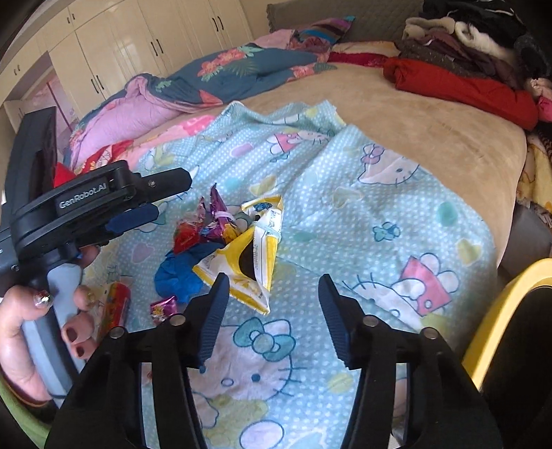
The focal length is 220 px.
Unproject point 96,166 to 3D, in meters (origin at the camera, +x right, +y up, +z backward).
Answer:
(-0.509, 0.165, -0.433)

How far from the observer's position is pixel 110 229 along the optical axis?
0.517ft

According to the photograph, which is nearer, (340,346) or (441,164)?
(340,346)

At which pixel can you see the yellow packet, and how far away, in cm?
(255, 255), 17.4 cm

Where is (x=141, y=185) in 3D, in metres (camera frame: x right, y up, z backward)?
(-0.085, 0.025, -0.115)

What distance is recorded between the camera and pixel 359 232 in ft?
0.58

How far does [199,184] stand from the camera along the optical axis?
285 millimetres

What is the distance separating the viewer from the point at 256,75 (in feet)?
2.20

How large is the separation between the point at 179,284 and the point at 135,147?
0.44 meters

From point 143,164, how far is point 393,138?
19.27 inches

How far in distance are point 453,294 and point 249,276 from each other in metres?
0.17

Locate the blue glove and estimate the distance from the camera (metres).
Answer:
(178, 276), 0.179 metres

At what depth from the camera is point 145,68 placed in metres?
1.64

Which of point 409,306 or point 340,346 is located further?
point 409,306

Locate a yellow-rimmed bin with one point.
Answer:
(499, 308)

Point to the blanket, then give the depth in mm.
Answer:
[380, 213], 179 mm

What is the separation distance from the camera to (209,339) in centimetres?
7.6

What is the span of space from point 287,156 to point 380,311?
224mm

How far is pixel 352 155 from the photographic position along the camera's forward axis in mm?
246

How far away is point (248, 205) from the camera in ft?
0.69

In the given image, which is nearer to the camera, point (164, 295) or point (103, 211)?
point (103, 211)
